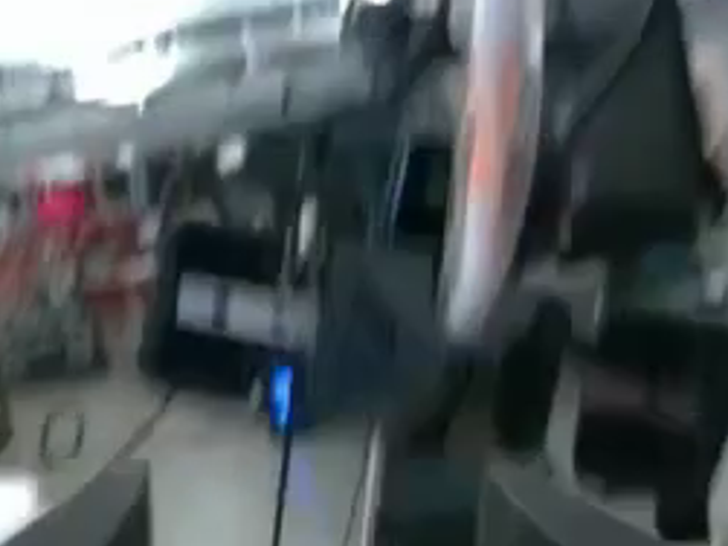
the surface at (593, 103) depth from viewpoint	1162 millimetres
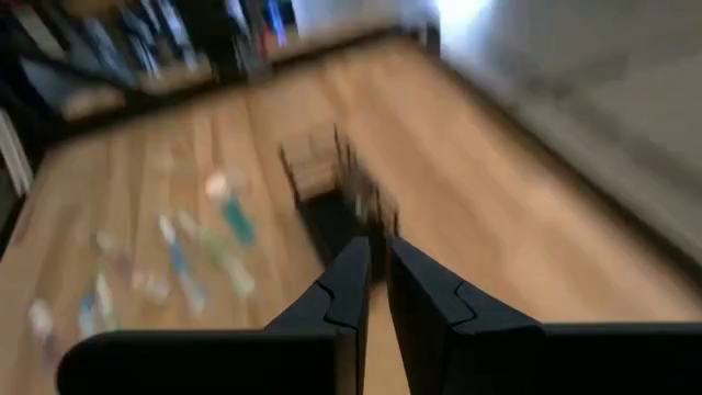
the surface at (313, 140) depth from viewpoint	559 millimetres
